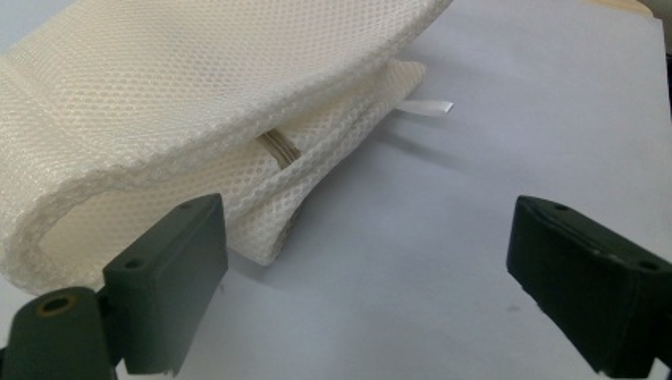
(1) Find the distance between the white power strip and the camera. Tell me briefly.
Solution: I can't see the white power strip here.
(2) Locate a small white tag and estimate the distance from the camera (inches).
Solution: (427, 105), 8.9 in
